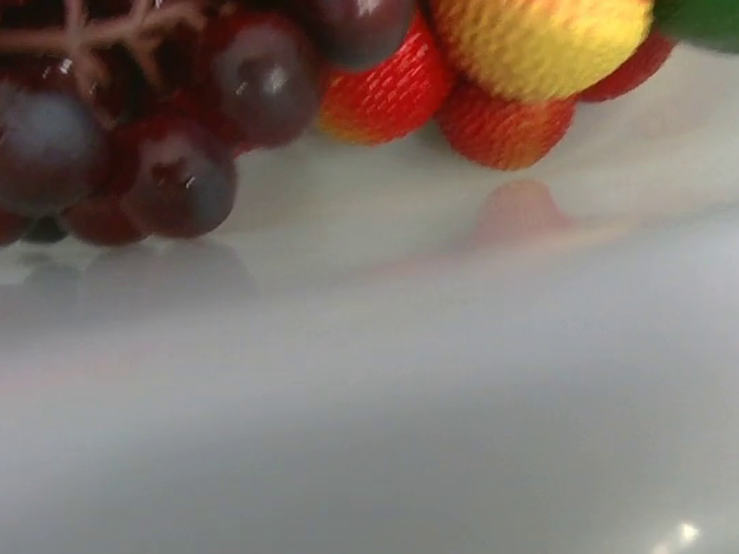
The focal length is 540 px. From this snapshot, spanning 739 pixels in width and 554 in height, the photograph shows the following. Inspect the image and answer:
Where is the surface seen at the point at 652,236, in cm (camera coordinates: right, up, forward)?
(9.1, 1.3, 17.7)

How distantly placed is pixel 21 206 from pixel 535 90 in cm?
8.9

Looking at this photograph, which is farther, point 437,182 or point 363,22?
point 437,182

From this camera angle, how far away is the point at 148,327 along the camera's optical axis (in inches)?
5.29

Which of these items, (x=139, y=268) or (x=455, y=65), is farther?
(x=139, y=268)

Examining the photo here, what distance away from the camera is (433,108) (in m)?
0.120

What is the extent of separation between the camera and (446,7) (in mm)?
101

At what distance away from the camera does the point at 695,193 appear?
0.613 ft

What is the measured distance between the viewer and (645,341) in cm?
17.5

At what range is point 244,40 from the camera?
81 mm

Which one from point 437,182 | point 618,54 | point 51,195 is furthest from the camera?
point 437,182

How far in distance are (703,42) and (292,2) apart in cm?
7.8

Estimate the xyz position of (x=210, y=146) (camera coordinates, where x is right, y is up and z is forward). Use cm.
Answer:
(-2.5, 2.0, 8.5)

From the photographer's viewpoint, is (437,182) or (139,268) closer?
(139,268)

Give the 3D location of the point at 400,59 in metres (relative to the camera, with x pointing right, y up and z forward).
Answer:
(0.006, 0.042, 0.106)

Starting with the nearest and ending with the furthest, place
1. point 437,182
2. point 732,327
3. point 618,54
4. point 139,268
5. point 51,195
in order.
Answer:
point 51,195, point 618,54, point 139,268, point 437,182, point 732,327

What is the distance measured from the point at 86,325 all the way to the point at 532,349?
0.124 m

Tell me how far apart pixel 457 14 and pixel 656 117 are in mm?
115

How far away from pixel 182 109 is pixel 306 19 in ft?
0.078

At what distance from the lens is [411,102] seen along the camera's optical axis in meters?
0.113

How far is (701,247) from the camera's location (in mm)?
183

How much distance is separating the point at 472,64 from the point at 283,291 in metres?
0.073

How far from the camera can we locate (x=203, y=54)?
0.081 m
